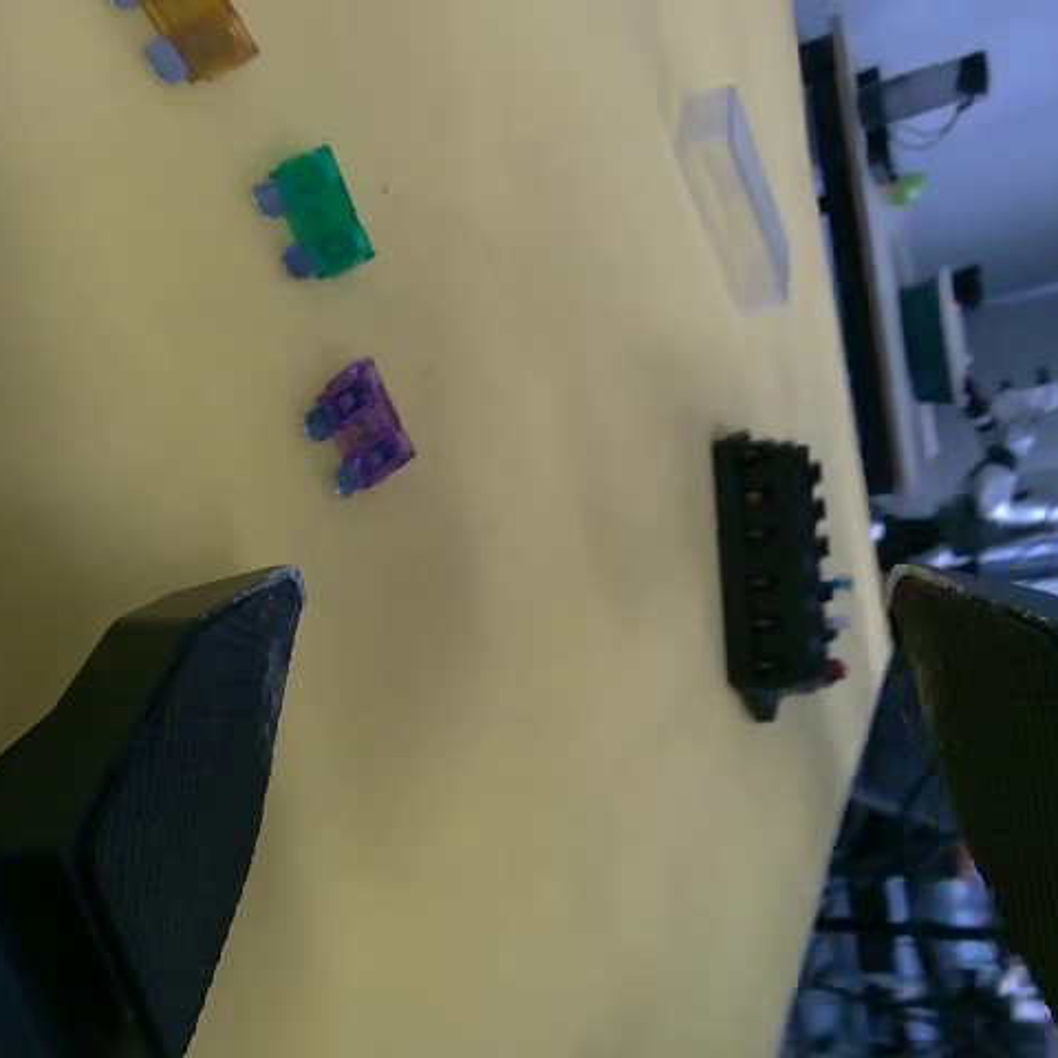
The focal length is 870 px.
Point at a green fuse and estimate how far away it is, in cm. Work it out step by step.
Location: (318, 208)
Endpoints: (287, 160), (337, 275)
Size in the image = √((337 − 287)² + (275 − 160)²) = 125 px
Physical size ≈ 1.8 cm
Distance = focal length × physical size / size in the image = 870 × 1.8 / 125 = 12.5 cm
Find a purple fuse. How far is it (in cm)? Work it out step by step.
Location: (360, 426)
Endpoints: (331, 381), (381, 481)
Size in the image = √((381 − 331)² + (481 − 381)²) = 112 px
Physical size ≈ 1.8 cm
Distance = focal length × physical size / size in the image = 870 × 1.8 / 112 = 14.0 cm
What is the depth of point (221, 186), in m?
0.123
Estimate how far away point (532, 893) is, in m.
0.170
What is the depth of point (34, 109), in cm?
9.8
